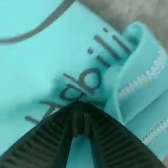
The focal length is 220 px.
As for the spot at pixel (100, 16) and the spot at pixel (139, 147), the farther away is the spot at pixel (100, 16).
In camera coordinates, the spot at pixel (155, 128) has a depth of 0.12 m.
The distance from the camera to the spot at pixel (132, 148) is 0.09 m.
The camera sees the spot at pixel (155, 7) at a depth of 0.12 m.
The straight-line distance between the spot at pixel (110, 9) and the spot at pixel (132, 148) is 0.07 m.
The Euclidean distance from the spot at pixel (139, 147) to the spot at pixel (103, 28) measures 0.06 m.
